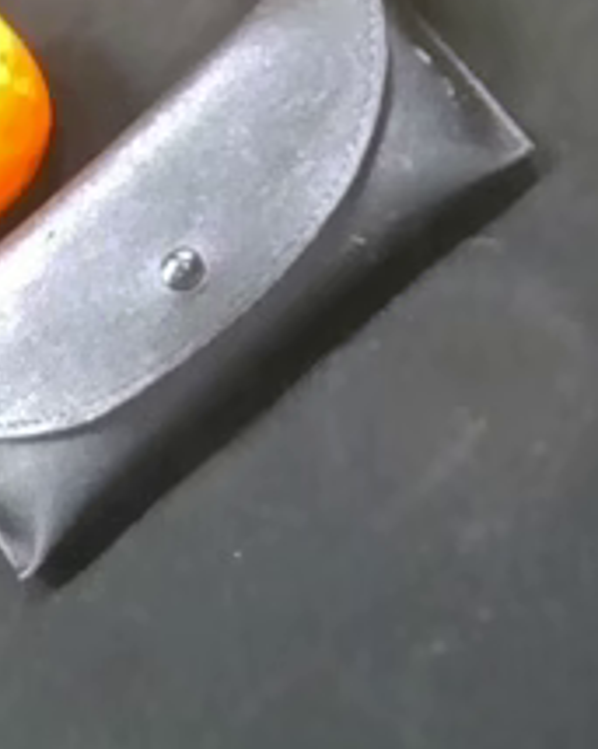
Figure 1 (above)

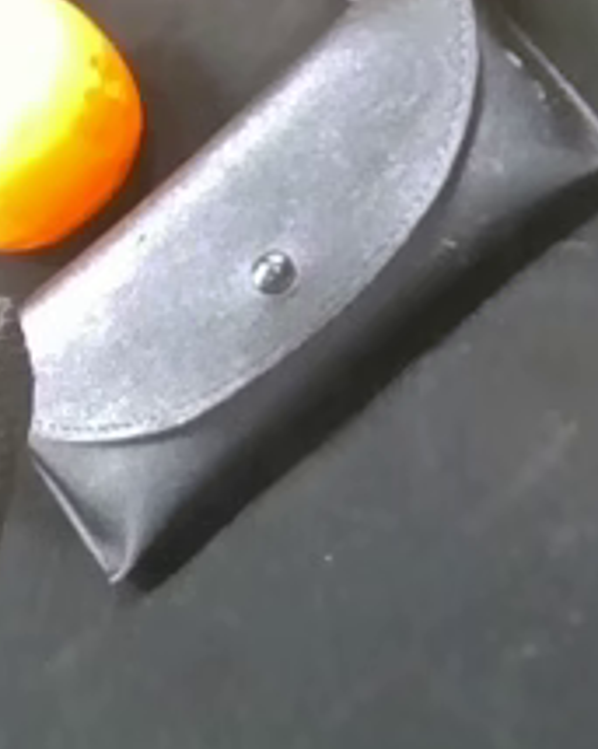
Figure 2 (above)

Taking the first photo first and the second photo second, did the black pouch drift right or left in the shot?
Right
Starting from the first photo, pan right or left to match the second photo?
Left
